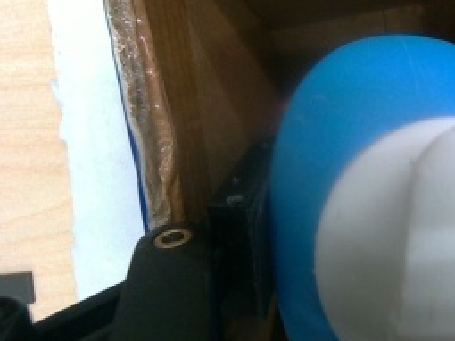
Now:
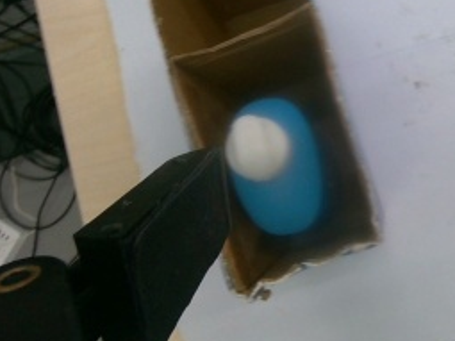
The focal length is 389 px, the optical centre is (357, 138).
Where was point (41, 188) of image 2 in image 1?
out of view
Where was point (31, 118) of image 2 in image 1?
out of view
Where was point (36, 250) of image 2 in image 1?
out of view
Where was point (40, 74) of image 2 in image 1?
out of view
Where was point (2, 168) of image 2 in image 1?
out of view
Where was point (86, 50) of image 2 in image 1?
out of view
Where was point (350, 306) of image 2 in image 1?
out of view
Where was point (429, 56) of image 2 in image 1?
out of view
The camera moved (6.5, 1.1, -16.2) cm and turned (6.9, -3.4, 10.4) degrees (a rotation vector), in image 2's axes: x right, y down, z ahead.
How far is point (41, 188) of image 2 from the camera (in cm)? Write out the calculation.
Match in image 1: out of view, so can't triangulate
Depth by eye ≈ 108.1 cm
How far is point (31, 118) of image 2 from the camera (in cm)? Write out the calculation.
Match in image 1: out of view, so can't triangulate
Depth by eye ≈ 105.9 cm
